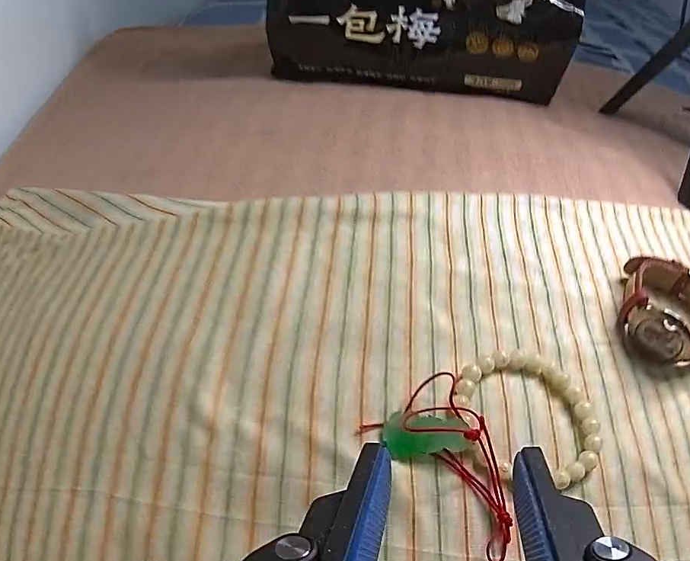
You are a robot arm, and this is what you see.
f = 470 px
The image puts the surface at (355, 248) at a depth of 21.7 centimeters.
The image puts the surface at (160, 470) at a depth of 14.8 centimeters.
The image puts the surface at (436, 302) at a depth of 19.8 centimeters.
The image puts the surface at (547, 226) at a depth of 23.2 centimeters.
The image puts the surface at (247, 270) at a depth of 20.9 centimeters.
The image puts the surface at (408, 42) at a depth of 31.4 centimeters.
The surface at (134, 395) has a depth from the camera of 16.6 centimeters.
